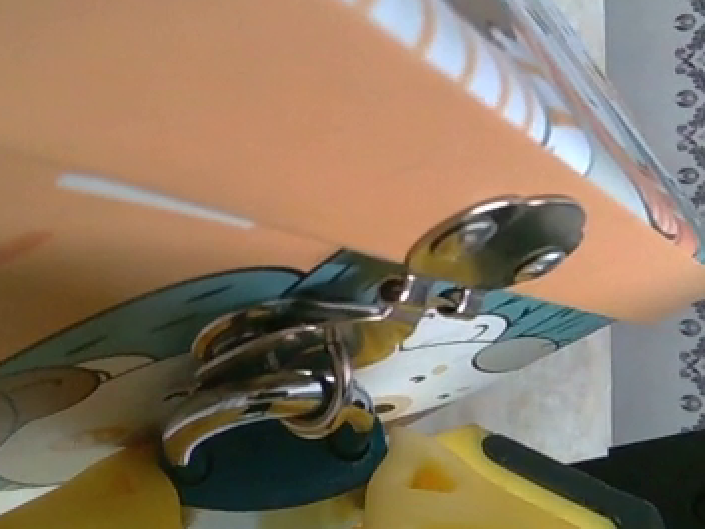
| the spot at pixel [488, 336] depth (from camera) | 10cm |
| measured depth of the padlock at [278, 458] | 9cm |
| farthest of the spot at pixel [240, 202] and the spot at pixel [436, 524] | The spot at pixel [436, 524] |
| Euclidean distance the spot at pixel [340, 278] to the padlock at [278, 458] | 3cm |
| the spot at pixel [694, 326] vs the spot at pixel [10, 220] nearer | The spot at pixel [10, 220] |
| the spot at pixel [194, 360] range from camera | 8cm |
| depth to the spot at pixel [340, 278] | 7cm |
